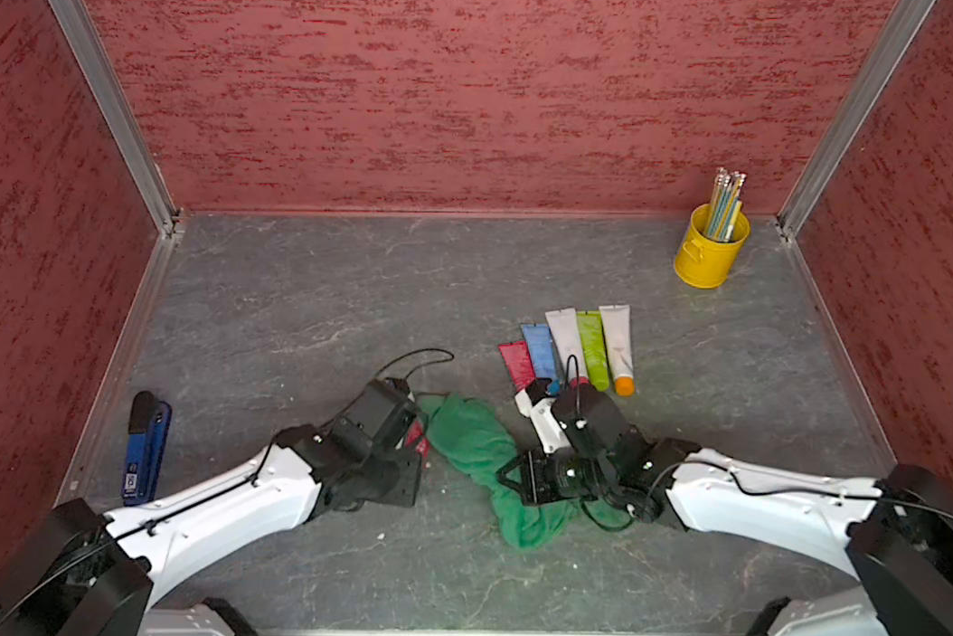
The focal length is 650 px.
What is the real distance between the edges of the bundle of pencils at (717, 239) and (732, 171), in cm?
11.2
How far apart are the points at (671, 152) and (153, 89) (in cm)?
87.6
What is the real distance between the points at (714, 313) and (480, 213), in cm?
46.0
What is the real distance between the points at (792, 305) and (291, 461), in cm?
90.6
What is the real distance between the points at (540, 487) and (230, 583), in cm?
41.1
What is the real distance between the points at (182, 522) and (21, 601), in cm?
10.6
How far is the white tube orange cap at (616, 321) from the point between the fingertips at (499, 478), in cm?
35.6
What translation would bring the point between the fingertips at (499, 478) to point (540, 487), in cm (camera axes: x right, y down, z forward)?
4.1, -1.8, -9.4
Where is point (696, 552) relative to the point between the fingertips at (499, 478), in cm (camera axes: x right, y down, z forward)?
25.6, 9.4, -1.0
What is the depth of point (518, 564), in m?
0.840
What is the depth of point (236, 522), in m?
0.519
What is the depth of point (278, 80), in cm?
103.8
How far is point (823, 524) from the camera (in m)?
0.489
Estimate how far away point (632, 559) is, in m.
0.849
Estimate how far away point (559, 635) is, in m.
0.791
